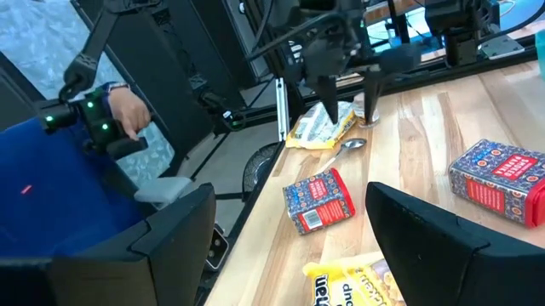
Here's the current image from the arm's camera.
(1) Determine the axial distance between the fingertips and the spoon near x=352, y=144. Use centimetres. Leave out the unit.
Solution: 37.5
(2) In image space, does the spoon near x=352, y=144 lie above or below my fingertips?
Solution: Above.
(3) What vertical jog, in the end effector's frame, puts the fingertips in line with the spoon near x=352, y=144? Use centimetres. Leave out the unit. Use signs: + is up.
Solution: -10.7
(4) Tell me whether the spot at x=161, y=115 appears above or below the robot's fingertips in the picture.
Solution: Above.
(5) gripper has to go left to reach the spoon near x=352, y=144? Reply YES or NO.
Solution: NO.
